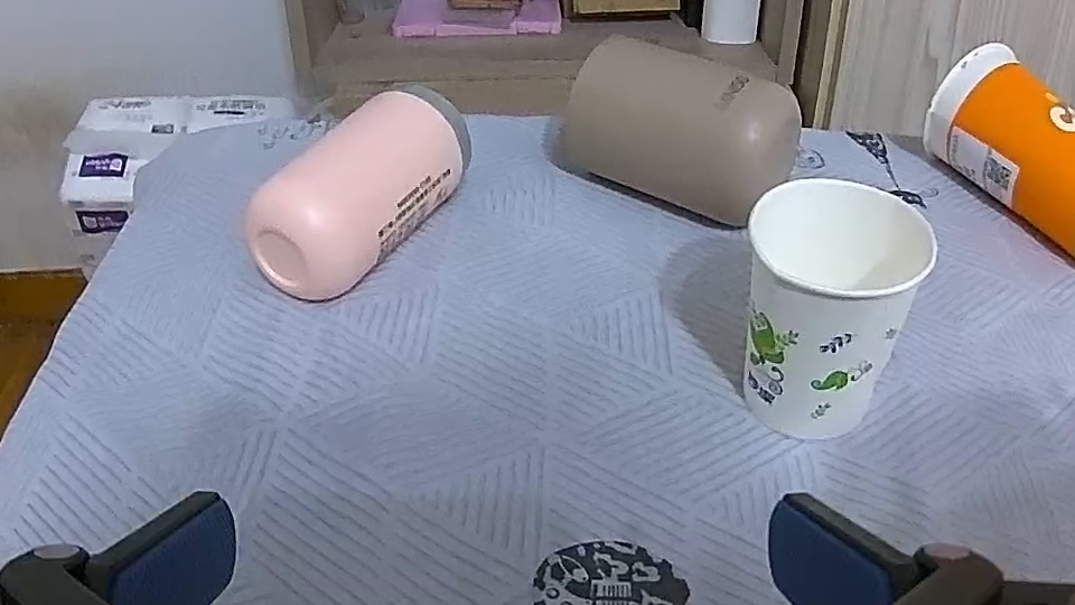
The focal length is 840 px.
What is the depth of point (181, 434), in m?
0.309
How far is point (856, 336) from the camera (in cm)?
26.0
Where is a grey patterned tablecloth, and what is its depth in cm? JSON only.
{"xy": [484, 399], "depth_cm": 32.3}
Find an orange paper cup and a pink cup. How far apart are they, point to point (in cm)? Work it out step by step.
Orange paper cup: pixel (1038, 158), depth ~ 37.8 cm
Pink cup: pixel (355, 192), depth ~ 35.0 cm
Offset across the image ~ 35.5 cm
Depth offset = 37.8 - 35.0 = 2.8 cm
Straight-line distance = sqrt(offset across the image**2 + depth offset**2) = sqrt(35.5**2 + 2.8**2) = 35.6 cm
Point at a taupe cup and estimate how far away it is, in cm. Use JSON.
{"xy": [680, 130], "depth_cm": 37.9}
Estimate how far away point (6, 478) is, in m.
0.289
